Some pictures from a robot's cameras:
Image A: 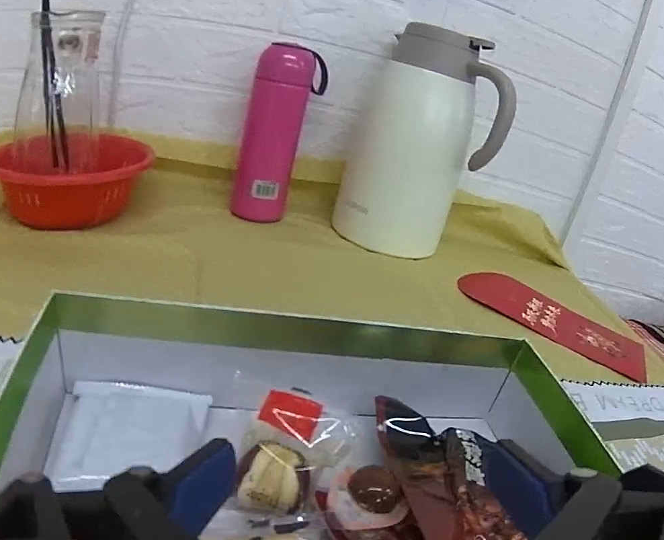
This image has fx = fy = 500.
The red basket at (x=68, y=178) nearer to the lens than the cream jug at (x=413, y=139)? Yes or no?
yes
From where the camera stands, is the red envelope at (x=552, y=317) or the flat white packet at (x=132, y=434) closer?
the flat white packet
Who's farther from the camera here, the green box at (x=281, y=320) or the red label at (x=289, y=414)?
the green box
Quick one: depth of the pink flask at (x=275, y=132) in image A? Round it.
It's roughly 0.53 m from the lens.
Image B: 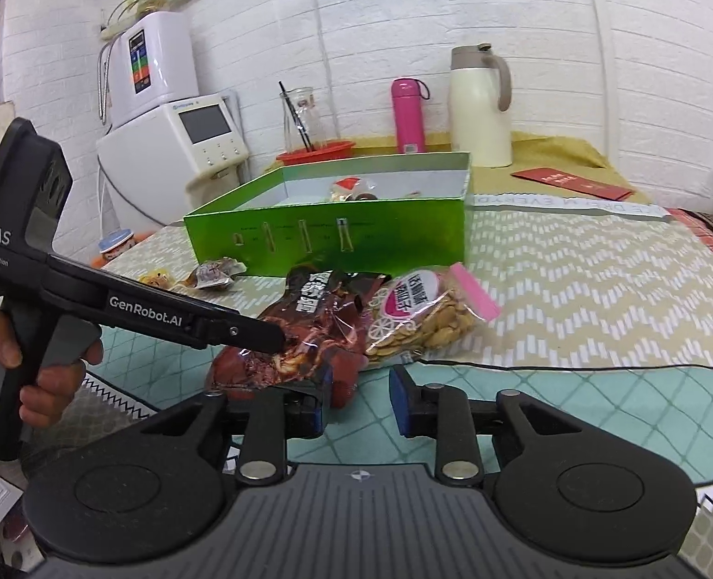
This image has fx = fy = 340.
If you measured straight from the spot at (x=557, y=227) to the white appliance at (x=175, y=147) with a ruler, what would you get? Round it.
Around 0.81 m.
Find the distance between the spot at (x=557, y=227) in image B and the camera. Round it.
0.33 m or so.
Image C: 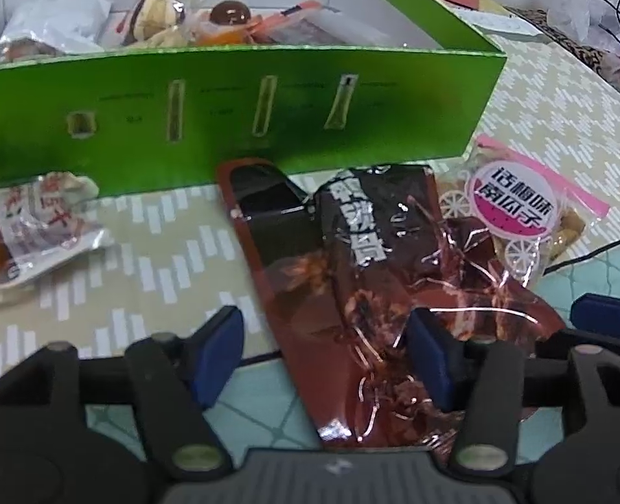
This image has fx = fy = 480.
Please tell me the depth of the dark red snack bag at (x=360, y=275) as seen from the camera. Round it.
Close to 0.17 m.
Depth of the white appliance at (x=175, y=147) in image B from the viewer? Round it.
Close to 0.71 m.
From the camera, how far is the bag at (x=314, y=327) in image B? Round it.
It's roughly 0.20 m from the lens.
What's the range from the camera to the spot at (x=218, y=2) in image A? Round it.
Approximately 0.51 m.
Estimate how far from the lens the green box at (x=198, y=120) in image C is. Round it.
Approximately 0.18 m.
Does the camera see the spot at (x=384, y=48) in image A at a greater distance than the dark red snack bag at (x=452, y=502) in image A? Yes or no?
yes
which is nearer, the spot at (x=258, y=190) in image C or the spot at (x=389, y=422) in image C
The spot at (x=389, y=422) in image C is closer to the camera.
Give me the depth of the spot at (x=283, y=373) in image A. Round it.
0.27 m.
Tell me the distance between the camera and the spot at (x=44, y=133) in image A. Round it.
Roughly 0.43 m from the viewpoint.
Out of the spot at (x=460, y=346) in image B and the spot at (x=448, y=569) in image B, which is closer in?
The spot at (x=448, y=569) in image B, by the look of it.
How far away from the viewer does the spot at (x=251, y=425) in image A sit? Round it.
It's roughly 0.22 m from the lens.
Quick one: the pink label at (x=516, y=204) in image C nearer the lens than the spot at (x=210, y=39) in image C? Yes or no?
yes
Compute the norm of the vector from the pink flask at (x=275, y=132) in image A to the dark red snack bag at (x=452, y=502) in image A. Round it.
Approximately 0.43 m.
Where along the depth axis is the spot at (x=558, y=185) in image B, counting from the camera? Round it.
0.46 m.
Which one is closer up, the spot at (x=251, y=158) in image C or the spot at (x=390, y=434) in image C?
The spot at (x=390, y=434) in image C is nearer.
